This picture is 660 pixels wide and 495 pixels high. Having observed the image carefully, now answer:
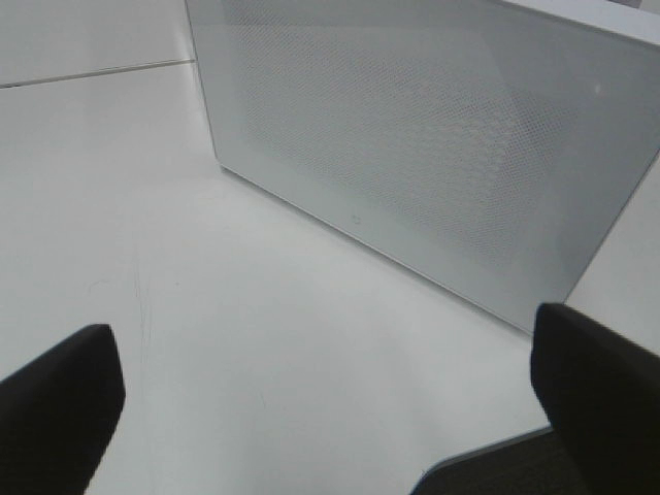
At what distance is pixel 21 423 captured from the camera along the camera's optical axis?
84 mm

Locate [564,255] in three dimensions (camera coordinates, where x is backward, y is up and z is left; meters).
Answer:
(-0.320, -0.019, -0.148)

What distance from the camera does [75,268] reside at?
0.44 metres

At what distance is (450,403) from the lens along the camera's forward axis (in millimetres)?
368

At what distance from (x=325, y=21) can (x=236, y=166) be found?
0.21 meters

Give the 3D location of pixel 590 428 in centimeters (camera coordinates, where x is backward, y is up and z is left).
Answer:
(-10.0, -4.0, -5.1)

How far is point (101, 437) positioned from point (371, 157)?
0.955 ft

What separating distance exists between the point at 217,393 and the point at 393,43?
0.27 meters

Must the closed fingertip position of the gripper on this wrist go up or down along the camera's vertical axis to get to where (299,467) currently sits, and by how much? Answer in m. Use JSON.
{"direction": "down", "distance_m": 0.127}

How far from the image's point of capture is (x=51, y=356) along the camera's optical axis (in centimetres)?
10.1

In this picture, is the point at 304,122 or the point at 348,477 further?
the point at 304,122

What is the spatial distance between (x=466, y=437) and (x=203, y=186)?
0.33 m

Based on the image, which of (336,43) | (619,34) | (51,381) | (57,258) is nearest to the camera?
(51,381)

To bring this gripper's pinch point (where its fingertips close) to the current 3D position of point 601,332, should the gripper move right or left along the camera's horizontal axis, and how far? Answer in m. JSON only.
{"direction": "right", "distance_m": 0.054}

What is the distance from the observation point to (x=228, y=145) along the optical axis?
0.48 m

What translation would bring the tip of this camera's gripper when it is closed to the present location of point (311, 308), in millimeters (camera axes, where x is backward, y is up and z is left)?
(-298, -37, 13)

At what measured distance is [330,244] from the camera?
0.46 m

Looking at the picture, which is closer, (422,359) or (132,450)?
(132,450)

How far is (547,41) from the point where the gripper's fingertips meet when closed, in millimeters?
207

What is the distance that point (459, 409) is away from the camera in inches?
14.39

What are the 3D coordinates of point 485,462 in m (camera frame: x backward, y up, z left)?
(-0.345, -0.160, -0.106)

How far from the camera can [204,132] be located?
1.874 feet

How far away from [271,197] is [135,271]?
0.14 m

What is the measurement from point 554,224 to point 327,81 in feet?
0.57

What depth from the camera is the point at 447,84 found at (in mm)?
298

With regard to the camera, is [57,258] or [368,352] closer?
[368,352]

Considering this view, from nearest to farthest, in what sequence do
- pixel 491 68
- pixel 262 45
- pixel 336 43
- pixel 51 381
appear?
pixel 51 381 < pixel 491 68 < pixel 336 43 < pixel 262 45
